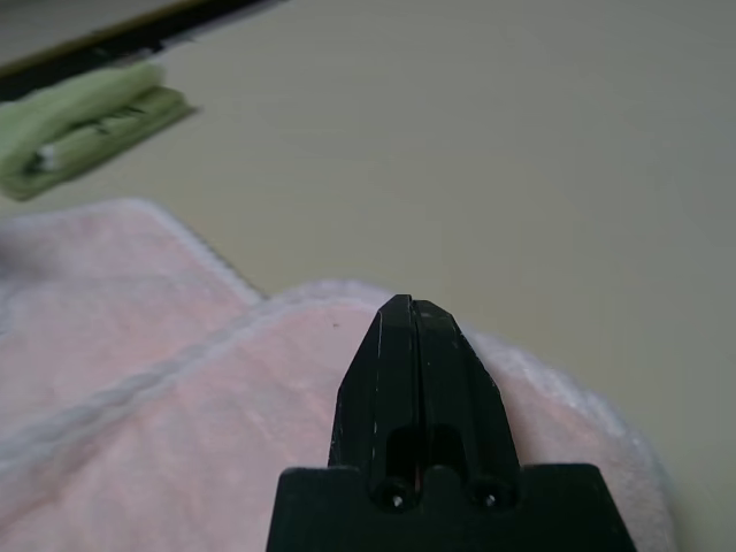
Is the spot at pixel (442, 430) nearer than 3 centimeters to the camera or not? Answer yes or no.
No

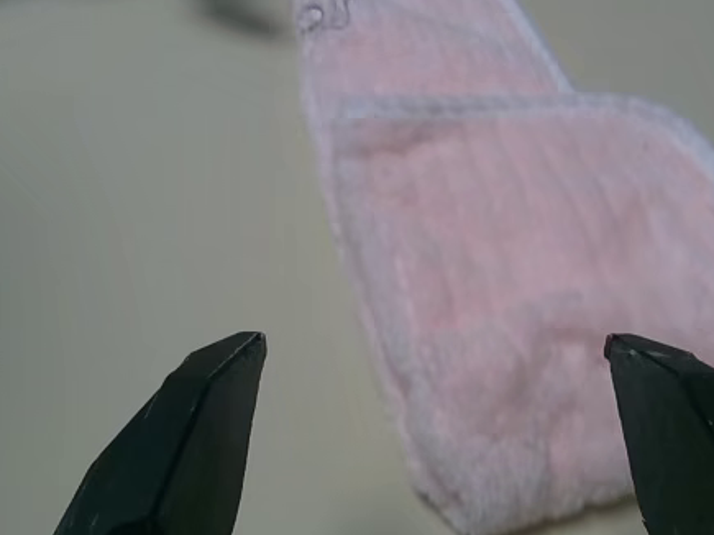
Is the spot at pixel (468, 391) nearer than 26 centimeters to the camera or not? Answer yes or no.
Yes

